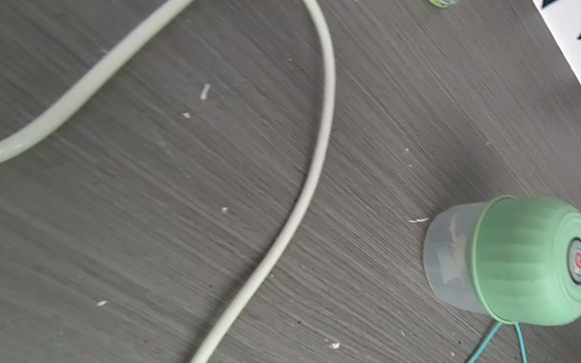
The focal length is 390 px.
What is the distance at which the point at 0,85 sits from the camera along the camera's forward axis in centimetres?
20.8

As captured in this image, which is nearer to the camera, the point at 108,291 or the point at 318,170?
the point at 108,291

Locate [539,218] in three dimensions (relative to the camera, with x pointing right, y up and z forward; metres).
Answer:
(0.162, -0.022, 0.222)

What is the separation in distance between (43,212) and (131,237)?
1.46 inches

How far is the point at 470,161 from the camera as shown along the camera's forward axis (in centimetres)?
34.6

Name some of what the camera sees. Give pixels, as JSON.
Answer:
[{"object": "white cord", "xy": [294, 217]}]

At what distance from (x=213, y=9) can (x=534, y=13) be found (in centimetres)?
39.8

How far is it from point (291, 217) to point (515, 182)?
0.269m

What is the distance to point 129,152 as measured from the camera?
0.742 feet

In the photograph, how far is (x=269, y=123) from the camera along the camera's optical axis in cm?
26.2

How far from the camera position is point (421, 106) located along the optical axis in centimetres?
32.4

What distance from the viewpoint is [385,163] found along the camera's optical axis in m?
0.300

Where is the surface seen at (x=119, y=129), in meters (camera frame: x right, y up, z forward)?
(-0.086, 0.025, 0.226)

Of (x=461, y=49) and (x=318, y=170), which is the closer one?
(x=318, y=170)

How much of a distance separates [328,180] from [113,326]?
147 millimetres

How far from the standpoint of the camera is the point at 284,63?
0.271 m

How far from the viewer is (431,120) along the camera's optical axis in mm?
329
